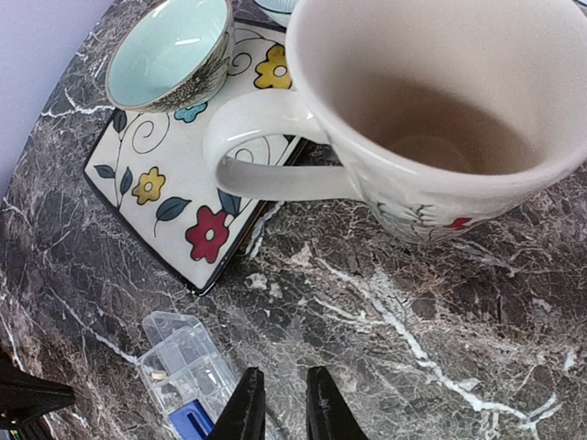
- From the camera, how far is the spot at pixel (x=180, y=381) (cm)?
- 21.3 cm.
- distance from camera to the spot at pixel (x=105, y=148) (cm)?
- 27.9 cm.
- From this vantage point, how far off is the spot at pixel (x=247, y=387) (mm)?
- 78 mm.
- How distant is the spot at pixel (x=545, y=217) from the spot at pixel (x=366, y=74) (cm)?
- 15.1 cm.
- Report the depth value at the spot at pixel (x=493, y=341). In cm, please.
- 15.3 cm.
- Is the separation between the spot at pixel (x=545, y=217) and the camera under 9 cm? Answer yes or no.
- No.
